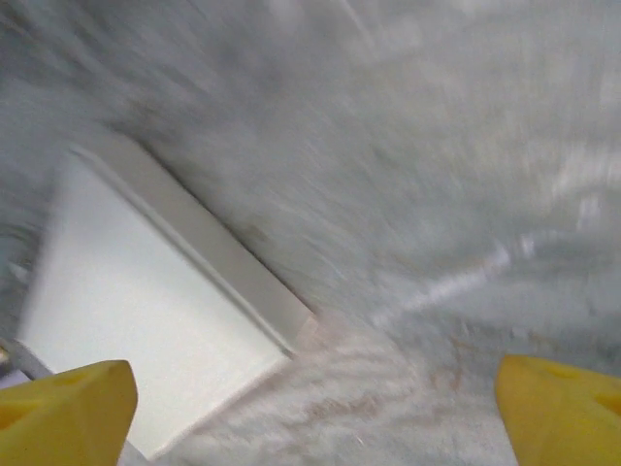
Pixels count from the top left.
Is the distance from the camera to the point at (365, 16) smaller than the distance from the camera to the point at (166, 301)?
yes

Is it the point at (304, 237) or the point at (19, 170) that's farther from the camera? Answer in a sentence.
Looking at the point at (304, 237) and the point at (19, 170), the one further back is the point at (19, 170).

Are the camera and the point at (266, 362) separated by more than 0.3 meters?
no

